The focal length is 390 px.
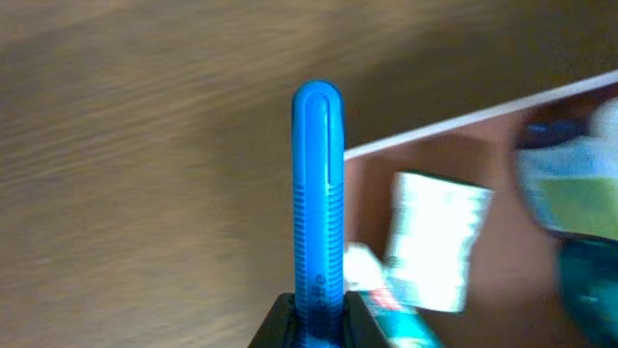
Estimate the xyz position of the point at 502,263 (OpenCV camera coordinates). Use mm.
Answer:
(141, 65, 276)

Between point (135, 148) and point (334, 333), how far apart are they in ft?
0.815

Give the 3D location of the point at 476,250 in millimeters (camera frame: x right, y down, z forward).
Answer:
(122, 56, 276)

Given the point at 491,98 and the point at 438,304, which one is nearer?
the point at 438,304

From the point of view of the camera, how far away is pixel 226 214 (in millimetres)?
283

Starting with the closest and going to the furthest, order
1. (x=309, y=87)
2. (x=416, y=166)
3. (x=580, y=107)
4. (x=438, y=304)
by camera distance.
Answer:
(x=309, y=87) → (x=580, y=107) → (x=438, y=304) → (x=416, y=166)

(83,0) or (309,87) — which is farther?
(83,0)

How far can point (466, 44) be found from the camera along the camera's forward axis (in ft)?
0.931

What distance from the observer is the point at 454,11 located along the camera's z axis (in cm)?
28.5

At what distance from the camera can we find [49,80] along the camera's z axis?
29.1 cm

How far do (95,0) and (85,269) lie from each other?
19.8 centimetres

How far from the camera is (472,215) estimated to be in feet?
0.811

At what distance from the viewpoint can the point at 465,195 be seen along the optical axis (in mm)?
246

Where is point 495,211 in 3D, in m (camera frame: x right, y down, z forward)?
(0.136, 0.027, 0.277)

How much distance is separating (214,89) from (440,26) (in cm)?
17.3

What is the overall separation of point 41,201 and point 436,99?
0.979 feet

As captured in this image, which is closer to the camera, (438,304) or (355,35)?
(438,304)

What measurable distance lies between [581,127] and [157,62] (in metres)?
0.278

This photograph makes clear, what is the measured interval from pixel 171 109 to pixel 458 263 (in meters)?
0.227

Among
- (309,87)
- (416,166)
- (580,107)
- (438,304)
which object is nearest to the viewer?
(309,87)

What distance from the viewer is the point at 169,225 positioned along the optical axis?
11.18 inches

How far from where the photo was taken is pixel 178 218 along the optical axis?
284mm

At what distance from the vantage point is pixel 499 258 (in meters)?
0.276
